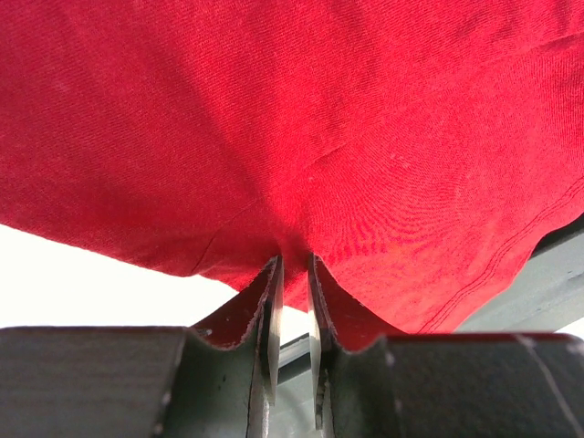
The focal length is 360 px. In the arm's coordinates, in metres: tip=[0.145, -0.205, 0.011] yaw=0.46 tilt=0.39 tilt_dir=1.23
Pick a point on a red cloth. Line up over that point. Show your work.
Red cloth: pixel (398, 140)
Spot straight below the gripper: (290, 259)
Error right in the image ~ 0.041 m
Error up in the image ~ 0.050 m
Image right, in the arm's axes = (cos(yaw), sin(yaw)) = (cos(0.46), sin(0.46)) = (0.896, 0.444)
Image up, in the arm's axes = (-sin(yaw), cos(yaw)) = (-0.444, 0.896)
Move = error right * image right + error up * image up = 0.041 * (0.896, 0.444) + 0.050 * (-0.444, 0.896) = (0.015, 0.063) m
Target = tip + move = (0.145, -0.205) + (0.015, 0.063) = (0.160, -0.142) m
Distance to move = sqrt(0.015**2 + 0.063**2) = 0.065 m
Lined up before the move (within 0.02 m)? 0.065 >= 0.02, so no
